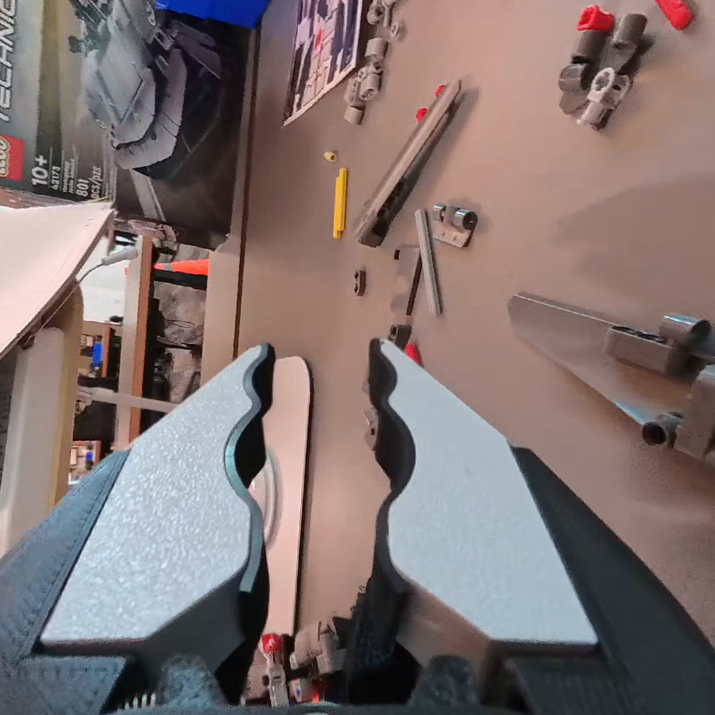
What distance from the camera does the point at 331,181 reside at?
0.354m

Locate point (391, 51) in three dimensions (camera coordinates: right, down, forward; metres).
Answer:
(0.016, -0.169, 0.300)

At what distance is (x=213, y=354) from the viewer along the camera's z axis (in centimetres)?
60.8

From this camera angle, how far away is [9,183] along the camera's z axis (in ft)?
1.587

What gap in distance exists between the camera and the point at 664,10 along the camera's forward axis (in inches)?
6.20

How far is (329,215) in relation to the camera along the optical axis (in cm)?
35.1

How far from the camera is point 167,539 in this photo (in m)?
0.071

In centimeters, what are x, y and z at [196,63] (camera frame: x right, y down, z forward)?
(-18.2, -31.7, 56.7)

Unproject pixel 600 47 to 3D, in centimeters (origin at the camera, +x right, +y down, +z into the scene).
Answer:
(7.5, -9.7, 17.5)

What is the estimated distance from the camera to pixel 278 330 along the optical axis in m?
0.417

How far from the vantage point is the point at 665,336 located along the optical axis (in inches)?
5.40

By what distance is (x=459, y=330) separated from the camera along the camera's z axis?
219 mm
